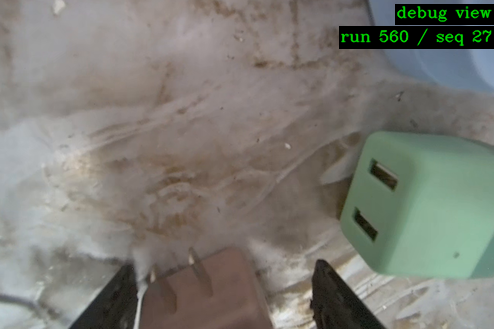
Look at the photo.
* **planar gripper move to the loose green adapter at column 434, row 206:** Right by 6.0 cm, up by 3.8 cm.
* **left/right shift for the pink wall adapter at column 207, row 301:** Left by 0.4 cm.
